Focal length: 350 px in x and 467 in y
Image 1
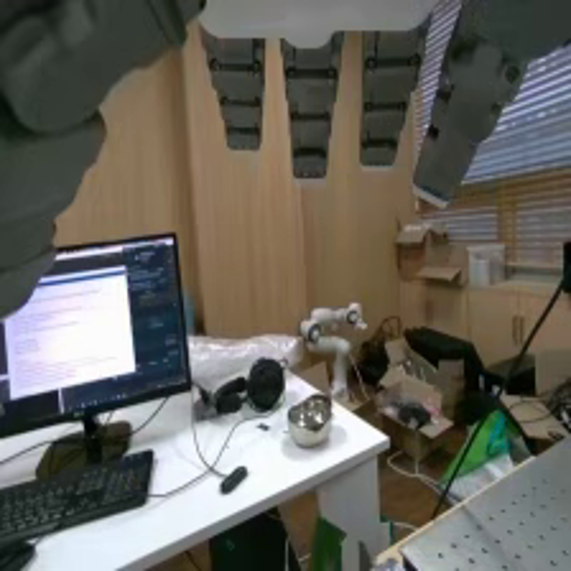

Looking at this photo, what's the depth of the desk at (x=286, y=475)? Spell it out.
Seventy-three centimetres.
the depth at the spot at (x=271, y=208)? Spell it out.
Two hundred sixty-seven centimetres.
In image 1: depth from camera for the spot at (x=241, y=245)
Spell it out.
Two hundred fifty-eight centimetres.
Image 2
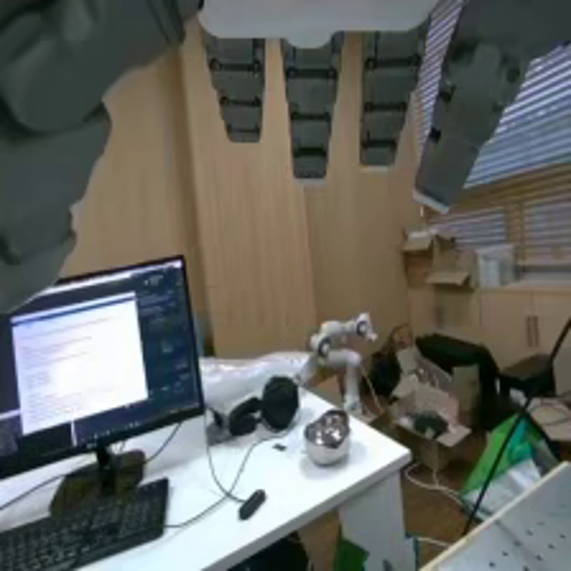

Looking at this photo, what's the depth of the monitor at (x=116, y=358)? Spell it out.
Eighty-eight centimetres.
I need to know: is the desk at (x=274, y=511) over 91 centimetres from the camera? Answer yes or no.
No.
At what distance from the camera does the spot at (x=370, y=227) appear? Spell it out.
Three hundred twenty-three centimetres.
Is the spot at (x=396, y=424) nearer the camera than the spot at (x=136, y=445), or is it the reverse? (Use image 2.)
The spot at (x=136, y=445).
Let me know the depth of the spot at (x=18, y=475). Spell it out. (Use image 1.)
Eighty-three centimetres.
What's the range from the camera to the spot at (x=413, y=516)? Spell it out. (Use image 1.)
One hundred seventy centimetres.
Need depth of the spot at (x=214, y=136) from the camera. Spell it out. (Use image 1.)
Two hundred forty-nine centimetres.
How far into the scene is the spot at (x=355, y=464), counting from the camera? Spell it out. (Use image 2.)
Seventy-eight centimetres.
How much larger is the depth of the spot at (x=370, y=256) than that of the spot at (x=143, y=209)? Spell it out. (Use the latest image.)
Seventy-eight centimetres.
